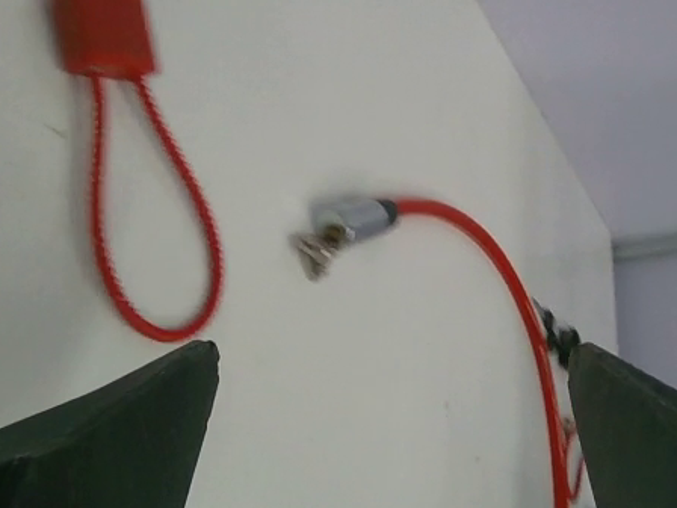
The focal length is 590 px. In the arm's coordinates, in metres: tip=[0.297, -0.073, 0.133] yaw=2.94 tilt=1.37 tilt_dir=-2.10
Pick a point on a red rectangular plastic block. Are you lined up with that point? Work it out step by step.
Red rectangular plastic block: pixel (100, 18)
Going straight down, the gripper lands at: (100, 387)
Error right in the picture: about -0.035 m
Error up in the picture: about 0.130 m
Picture right, in the arm's axes = (cos(yaw), sin(yaw)) = (cos(2.94), sin(2.94)) = (-0.980, 0.200)
Picture up, in the arm's axes = (-sin(yaw), cos(yaw)) = (-0.200, -0.980)
Move = error right * picture right + error up * picture up = -0.035 * (-0.980, 0.200) + 0.130 * (-0.200, -0.980) = (0.008, -0.134) m
Target = tip + move = (0.297, -0.073) + (0.008, -0.134) = (0.305, -0.207) m
Length of the move = sqrt(0.008^2 + (-0.134)^2) = 0.134 m
Lined up (within 0.02 m)? 0.134 >= 0.02, so no
